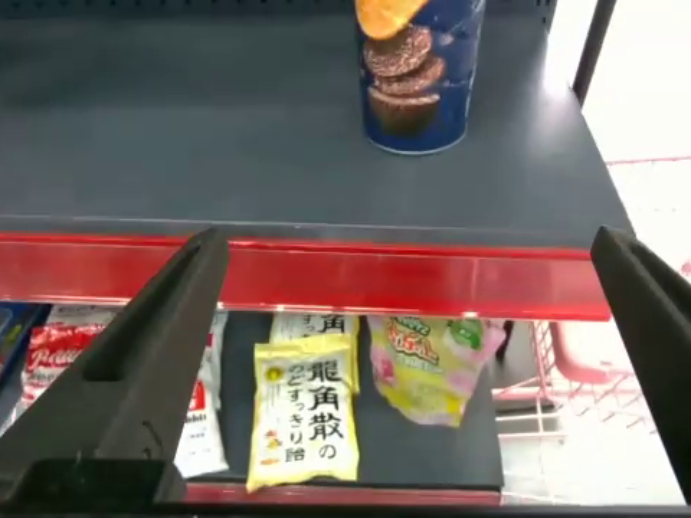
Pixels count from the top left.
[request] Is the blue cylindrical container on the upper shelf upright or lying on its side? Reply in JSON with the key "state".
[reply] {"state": "upright"}
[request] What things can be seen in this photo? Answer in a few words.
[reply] Shelves with a red edge, a cylindrical container, candy and snack bags, a wire basket, gripper fingers
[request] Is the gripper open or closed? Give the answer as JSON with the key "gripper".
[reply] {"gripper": "open"}
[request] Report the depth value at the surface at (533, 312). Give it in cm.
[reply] About 27.1 centimetres.
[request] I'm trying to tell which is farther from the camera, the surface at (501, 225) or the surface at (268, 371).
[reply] The surface at (268, 371).
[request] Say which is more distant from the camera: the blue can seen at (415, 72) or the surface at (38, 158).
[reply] The surface at (38, 158).
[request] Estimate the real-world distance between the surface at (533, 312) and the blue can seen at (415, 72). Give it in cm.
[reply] About 15.2 centimetres.
